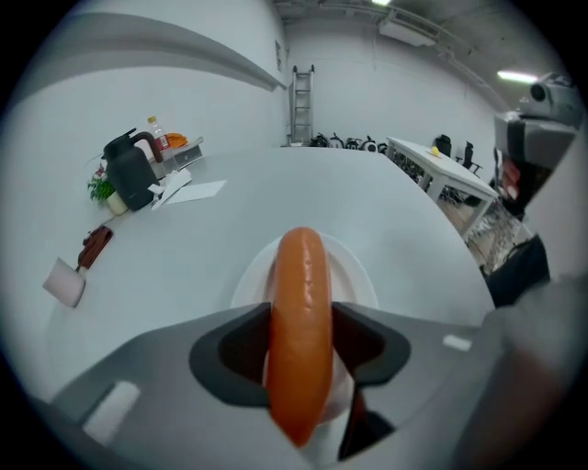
Q: Please estimate how far the orange sausage at 299,322 lies from the small white plate at 360,274. Answer in inches.
A: 3.6 inches
Q: How far away does the small white plate at 360,274 sit from the point where this was shot (inches)?
A: 5.3 inches
Q: From where this photo was taken, how far away is the orange sausage at 299,322 (inches)?
A: 2.9 inches
Q: Do you think the surface at 218,292 or the surface at 216,158 is closer to the camera?
A: the surface at 218,292
Q: Camera-to-surface at 314,124 range (inches)?
A: 92.2 inches
Q: Work out how far the surface at 366,115 is from the camera's viewpoint. Answer in inches.
A: 82.3 inches
Q: Tell me how far into the scene the surface at 184,267 sits, measured from the camera. Answer in inches.
A: 5.8 inches
